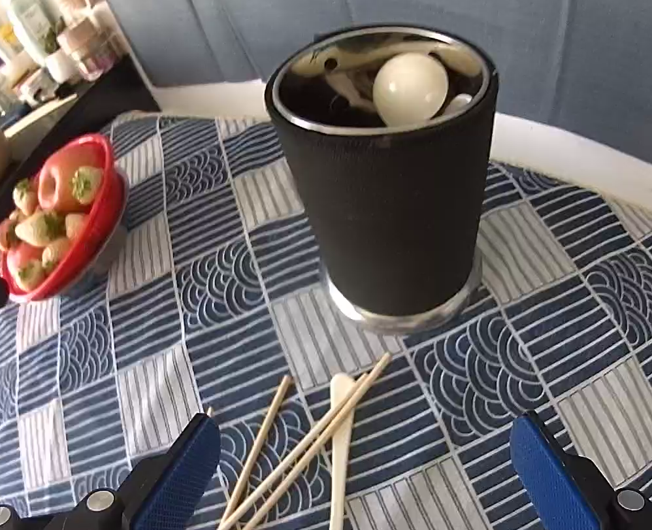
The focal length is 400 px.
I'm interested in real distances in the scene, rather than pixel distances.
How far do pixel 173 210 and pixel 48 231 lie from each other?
128 mm

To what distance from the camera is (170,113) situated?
599mm

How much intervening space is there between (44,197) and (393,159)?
0.330 m

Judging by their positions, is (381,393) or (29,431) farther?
(29,431)

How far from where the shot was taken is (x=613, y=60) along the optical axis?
0.236 metres

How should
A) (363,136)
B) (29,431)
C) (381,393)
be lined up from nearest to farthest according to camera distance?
1. (363,136)
2. (381,393)
3. (29,431)

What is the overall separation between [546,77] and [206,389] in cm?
37.9

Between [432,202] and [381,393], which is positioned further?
[381,393]

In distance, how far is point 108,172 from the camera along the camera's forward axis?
1.015 ft

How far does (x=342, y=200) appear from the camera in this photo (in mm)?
175

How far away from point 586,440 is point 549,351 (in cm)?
6.5

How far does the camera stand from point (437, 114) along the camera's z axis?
0.195 m

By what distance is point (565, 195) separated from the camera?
291 millimetres

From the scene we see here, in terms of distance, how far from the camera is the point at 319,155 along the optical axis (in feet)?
0.513

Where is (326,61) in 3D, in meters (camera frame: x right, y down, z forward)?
(-0.001, -0.109, 0.196)

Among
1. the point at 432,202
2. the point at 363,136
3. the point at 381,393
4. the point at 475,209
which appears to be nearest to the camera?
the point at 363,136

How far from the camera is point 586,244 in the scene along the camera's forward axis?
0.265 metres

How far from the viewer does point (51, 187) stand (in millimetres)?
307

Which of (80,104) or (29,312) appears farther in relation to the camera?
(80,104)

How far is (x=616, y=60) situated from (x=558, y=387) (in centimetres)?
26.6

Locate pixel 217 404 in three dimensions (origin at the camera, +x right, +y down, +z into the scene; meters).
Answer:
(-0.077, 0.095, 0.261)

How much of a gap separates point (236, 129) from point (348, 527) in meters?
0.398

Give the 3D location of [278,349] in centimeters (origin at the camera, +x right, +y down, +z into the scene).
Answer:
(-3.3, 5.8, 27.4)
